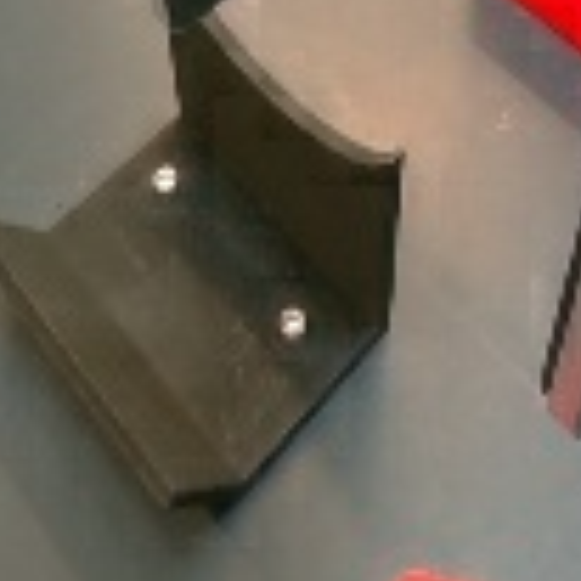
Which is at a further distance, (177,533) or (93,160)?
(93,160)

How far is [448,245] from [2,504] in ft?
0.61

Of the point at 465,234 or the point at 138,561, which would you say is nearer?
the point at 138,561

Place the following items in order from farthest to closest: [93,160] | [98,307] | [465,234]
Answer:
[93,160], [465,234], [98,307]

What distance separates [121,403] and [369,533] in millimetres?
91

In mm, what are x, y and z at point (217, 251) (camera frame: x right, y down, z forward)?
(-29, -12, 353)

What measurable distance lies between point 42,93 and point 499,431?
0.23m

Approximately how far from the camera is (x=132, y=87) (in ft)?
1.33

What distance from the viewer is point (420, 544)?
0.991 ft

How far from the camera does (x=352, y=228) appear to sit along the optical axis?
313mm

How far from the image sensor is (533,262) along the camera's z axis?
0.35 metres

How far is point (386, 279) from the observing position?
1.046ft

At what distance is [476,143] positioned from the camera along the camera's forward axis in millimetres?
385

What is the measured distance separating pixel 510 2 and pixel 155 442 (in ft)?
0.81

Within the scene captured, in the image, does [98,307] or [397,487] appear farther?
[98,307]

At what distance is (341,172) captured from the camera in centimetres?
30.4

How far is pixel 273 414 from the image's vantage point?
320 millimetres

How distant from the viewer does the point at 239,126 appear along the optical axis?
0.35 m

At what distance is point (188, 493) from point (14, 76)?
0.664 ft

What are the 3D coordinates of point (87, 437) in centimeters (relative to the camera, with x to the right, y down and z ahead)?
(-7.4, 4.1, 32.6)

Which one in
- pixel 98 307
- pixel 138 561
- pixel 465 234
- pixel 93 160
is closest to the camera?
pixel 138 561

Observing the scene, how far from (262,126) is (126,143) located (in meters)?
0.08

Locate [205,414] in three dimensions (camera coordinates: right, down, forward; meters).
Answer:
(-0.030, 0.034, 0.321)
